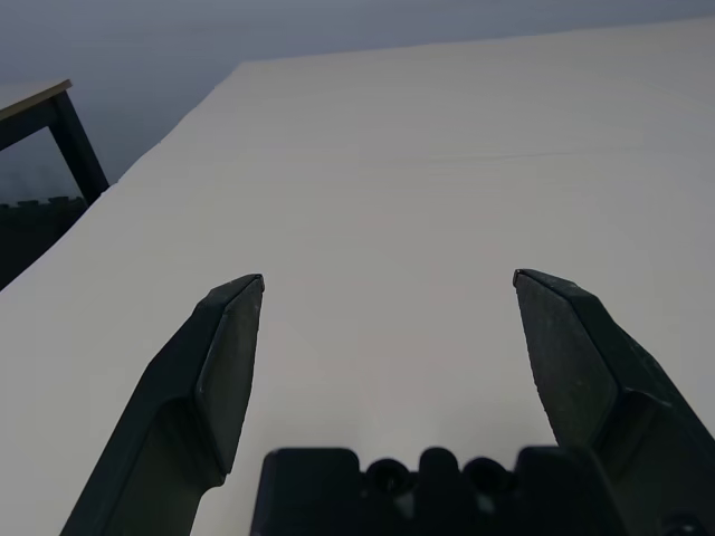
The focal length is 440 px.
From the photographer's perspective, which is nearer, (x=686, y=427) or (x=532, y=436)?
(x=686, y=427)

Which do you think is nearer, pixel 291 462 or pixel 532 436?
pixel 291 462

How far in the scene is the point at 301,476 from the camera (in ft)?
0.196

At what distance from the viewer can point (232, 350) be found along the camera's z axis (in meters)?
0.102

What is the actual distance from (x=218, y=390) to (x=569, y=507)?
66 millimetres

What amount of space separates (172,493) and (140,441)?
0.014m

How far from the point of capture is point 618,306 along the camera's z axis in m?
0.241

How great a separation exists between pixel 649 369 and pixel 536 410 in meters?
0.118

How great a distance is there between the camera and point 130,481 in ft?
0.219

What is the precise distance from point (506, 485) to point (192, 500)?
0.061 m

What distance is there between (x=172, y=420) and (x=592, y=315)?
0.291ft

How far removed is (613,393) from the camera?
81 millimetres

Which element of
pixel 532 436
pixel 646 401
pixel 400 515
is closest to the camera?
pixel 400 515

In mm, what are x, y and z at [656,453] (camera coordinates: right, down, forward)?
(51, 33, 76)

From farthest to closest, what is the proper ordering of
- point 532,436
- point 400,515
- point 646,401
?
point 532,436, point 646,401, point 400,515

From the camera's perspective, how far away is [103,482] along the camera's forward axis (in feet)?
0.215

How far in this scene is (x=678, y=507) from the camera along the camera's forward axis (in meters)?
0.071

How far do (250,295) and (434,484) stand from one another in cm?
7.4

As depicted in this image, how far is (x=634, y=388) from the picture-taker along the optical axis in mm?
79

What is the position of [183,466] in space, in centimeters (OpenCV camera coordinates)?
(-3.3, 3.8, 8.3)

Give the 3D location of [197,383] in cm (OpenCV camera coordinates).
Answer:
(-3.1, 2.2, 8.3)

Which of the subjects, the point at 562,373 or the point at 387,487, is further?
the point at 562,373

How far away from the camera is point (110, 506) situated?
2.48 inches
